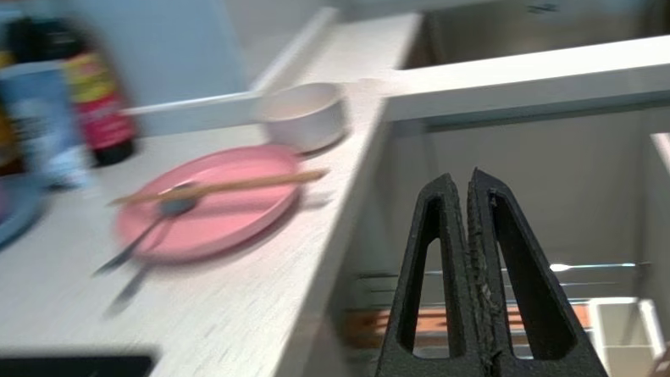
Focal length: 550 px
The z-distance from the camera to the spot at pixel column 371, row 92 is 821 mm.
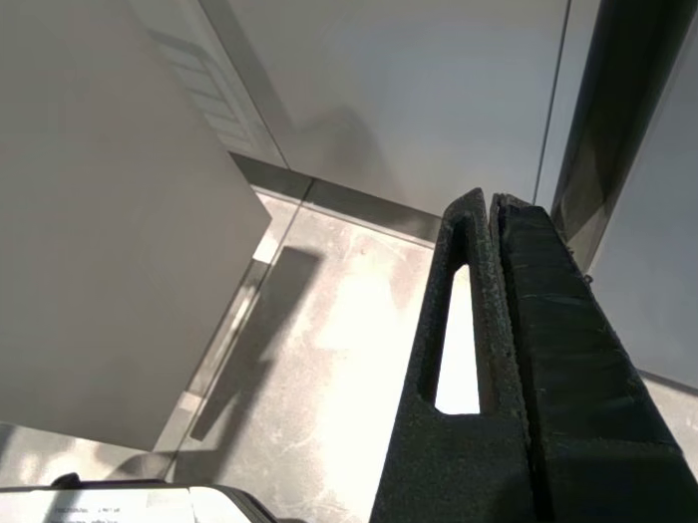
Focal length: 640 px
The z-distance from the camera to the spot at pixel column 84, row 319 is 541 mm.
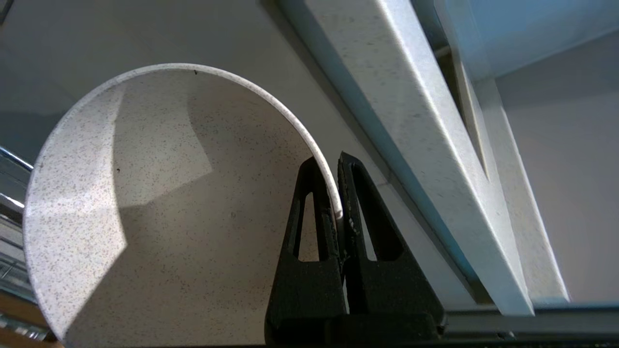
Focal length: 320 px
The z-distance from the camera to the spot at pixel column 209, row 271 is 175 mm.
